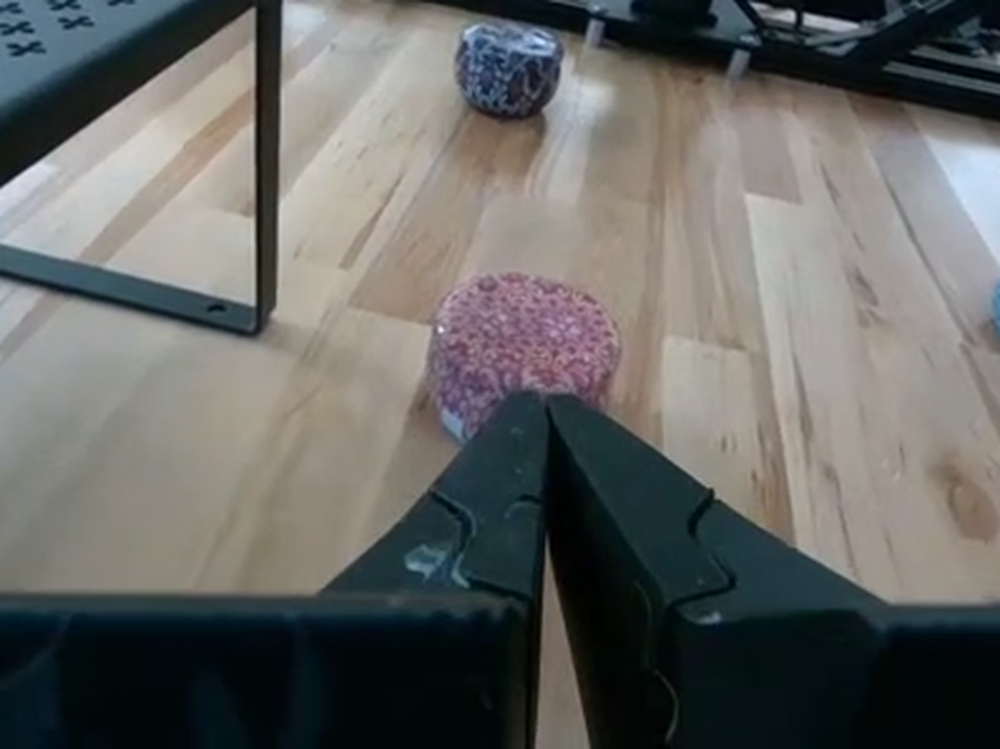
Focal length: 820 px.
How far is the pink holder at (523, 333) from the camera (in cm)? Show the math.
Physical size ≈ 6.3 cm
Edges: (431, 369), (612, 323)
Size in the image = √((612 - 431)² + (369 - 323)²) = 187 px
Depth = focal length · physical size / size in the image = 820 · 6.3 / 187 = 27.6 cm
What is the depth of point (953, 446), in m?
0.32
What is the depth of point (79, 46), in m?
0.16
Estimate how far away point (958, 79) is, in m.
0.61
